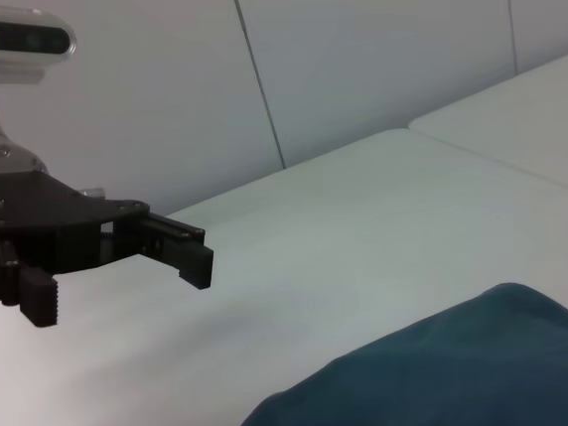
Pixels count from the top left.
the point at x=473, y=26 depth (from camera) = 88.5 centimetres
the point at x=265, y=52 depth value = 80.4 centimetres
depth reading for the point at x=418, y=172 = 69.1 centimetres
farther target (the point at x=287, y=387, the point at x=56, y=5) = The point at x=56, y=5
